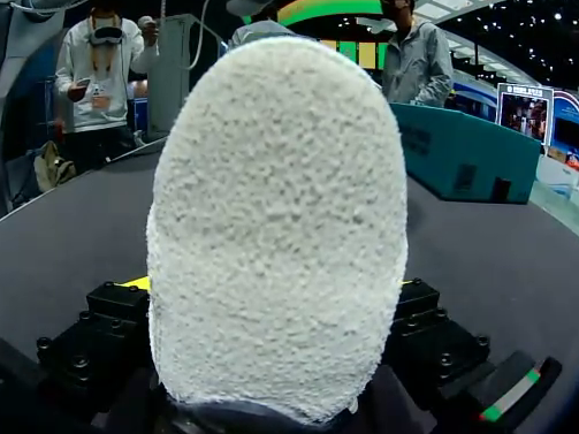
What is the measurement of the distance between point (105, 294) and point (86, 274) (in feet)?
0.374

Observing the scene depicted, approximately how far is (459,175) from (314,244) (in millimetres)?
387

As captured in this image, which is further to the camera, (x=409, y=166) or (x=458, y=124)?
(x=409, y=166)

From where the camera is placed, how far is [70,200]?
230 mm

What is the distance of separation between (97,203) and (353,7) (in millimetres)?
7019

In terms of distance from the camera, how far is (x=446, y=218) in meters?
0.282

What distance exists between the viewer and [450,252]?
8.28 inches

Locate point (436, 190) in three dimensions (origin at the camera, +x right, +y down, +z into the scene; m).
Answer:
(0.250, -0.035, 0.357)

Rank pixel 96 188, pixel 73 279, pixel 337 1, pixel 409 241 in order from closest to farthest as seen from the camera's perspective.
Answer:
pixel 73 279
pixel 409 241
pixel 96 188
pixel 337 1

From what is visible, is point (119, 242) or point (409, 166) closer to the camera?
point (119, 242)

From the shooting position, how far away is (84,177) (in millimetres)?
309

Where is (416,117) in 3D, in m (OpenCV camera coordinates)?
(0.258, -0.185, 0.411)

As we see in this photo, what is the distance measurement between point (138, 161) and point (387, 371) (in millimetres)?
498

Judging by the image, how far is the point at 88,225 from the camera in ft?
0.630

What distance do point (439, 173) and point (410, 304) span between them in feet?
1.185

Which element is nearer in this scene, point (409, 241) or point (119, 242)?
point (119, 242)

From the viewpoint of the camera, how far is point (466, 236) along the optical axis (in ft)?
0.779

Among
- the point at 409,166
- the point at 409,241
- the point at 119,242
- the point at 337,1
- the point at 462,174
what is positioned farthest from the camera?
the point at 337,1

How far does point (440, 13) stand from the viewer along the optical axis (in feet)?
13.154

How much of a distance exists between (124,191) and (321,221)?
1.059ft

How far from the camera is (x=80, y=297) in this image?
11.5 cm

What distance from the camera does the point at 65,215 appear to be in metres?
0.198

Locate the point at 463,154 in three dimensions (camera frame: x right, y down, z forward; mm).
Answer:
(277, -84, 304)
